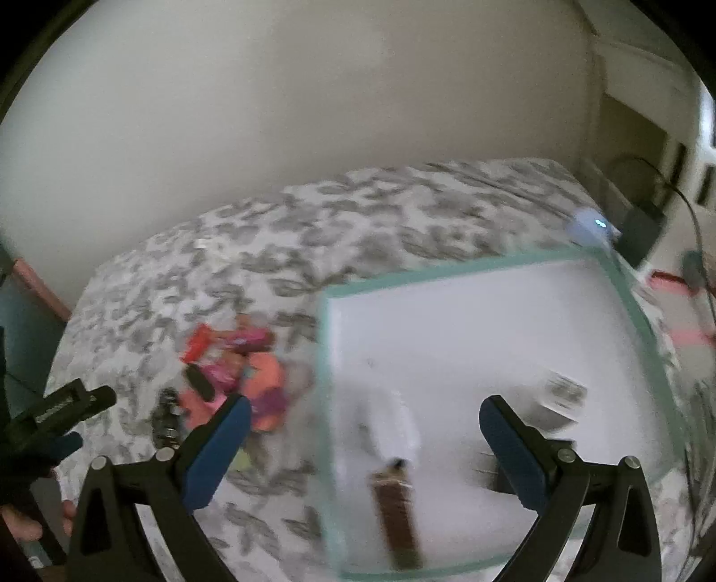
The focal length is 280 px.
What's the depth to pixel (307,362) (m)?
0.242 m
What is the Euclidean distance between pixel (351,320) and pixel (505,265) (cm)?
15.2 cm
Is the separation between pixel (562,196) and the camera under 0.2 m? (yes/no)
no
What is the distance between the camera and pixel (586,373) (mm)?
173 mm
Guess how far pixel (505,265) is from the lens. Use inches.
8.9 in
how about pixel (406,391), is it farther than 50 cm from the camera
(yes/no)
no
